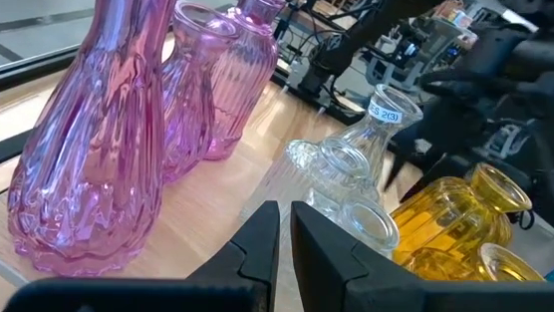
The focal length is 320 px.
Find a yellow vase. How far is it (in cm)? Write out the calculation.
Location: (451, 219)
Edges: (442, 177), (472, 256)
Size in pixels = sqrt((472 - 442)^2 + (256 - 177)^2) = 85 px
True size: about 5.2 cm
Depth = focal length * true size / size in pixels = 320 * 5.2 / 85 = 19.6 cm
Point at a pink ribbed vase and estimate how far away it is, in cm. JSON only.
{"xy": [206, 31], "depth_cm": 17.0}
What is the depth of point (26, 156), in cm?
13.2
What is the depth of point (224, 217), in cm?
22.4
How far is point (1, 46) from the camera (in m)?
1.76
